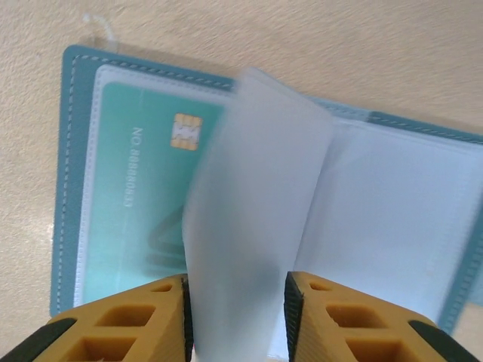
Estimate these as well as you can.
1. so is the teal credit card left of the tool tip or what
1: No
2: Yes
2
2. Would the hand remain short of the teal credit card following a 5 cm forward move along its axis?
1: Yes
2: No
2
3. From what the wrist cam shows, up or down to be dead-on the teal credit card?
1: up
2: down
1
